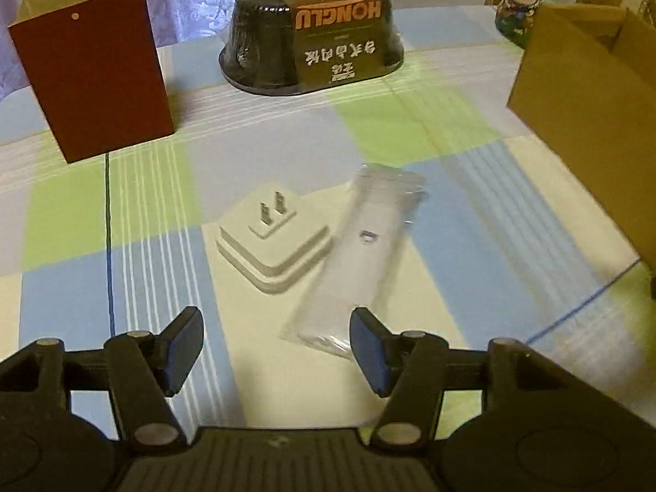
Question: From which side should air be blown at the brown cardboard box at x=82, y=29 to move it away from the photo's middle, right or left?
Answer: right

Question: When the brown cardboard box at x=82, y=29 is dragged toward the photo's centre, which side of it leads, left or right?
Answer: right

